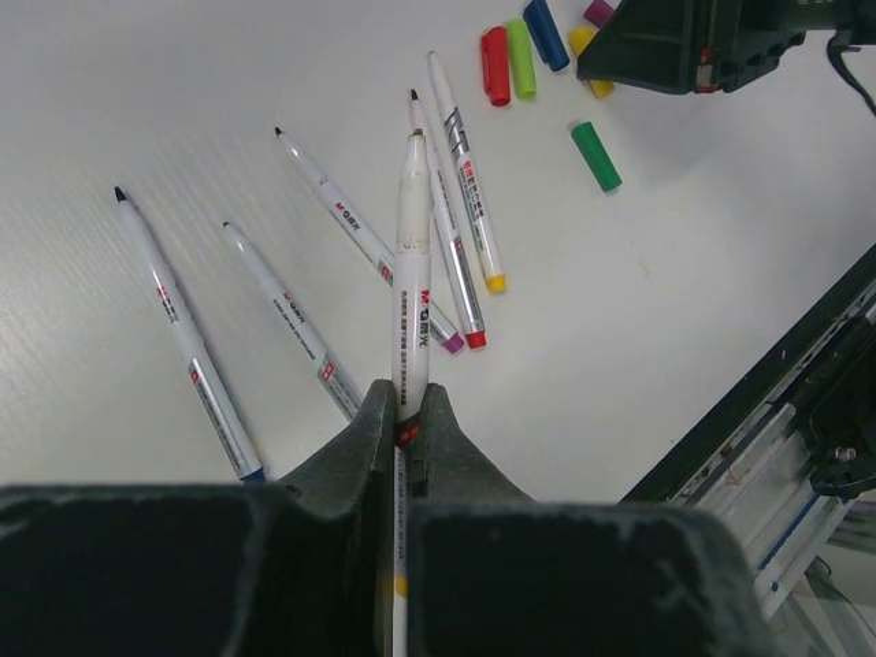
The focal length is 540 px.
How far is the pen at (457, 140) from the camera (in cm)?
28.4
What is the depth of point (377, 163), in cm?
26.2
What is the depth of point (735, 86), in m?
0.246
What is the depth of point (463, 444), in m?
0.102
